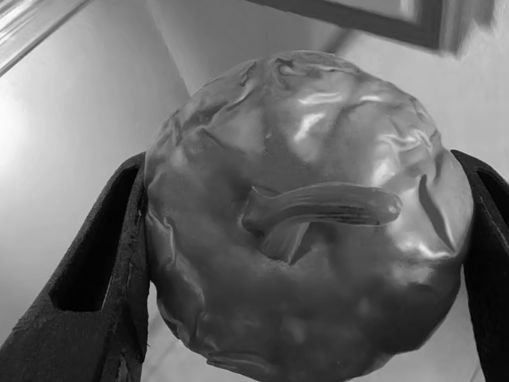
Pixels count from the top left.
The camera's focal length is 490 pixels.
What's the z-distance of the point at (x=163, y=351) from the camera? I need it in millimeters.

~1149 mm

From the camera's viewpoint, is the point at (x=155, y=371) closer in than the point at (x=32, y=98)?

no

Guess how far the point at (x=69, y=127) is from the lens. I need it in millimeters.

~787 mm

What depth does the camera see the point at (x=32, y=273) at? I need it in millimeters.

~846 mm

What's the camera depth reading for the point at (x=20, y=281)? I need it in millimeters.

~837 mm

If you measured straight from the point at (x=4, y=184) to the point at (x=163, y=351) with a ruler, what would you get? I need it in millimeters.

~584 mm

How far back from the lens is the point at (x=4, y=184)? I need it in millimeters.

~741 mm

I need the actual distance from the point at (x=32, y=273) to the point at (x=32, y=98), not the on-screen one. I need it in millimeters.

~309 mm

